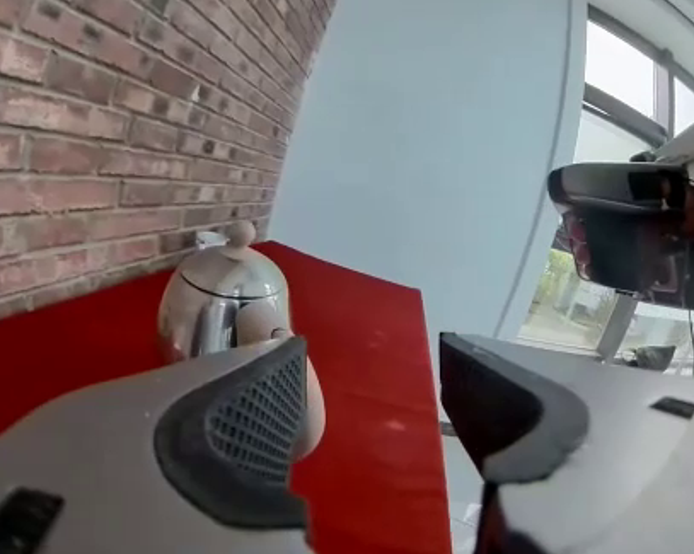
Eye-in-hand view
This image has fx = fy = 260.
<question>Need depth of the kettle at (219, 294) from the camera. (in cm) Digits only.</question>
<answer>19.1</answer>
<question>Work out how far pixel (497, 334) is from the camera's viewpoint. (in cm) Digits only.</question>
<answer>101.0</answer>
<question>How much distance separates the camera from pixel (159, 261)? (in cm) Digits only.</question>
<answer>54.5</answer>
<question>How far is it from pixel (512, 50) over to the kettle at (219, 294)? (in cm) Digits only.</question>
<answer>125.4</answer>
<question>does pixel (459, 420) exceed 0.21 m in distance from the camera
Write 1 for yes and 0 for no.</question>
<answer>0</answer>
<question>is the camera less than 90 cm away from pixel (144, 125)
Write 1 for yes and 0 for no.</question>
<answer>1</answer>
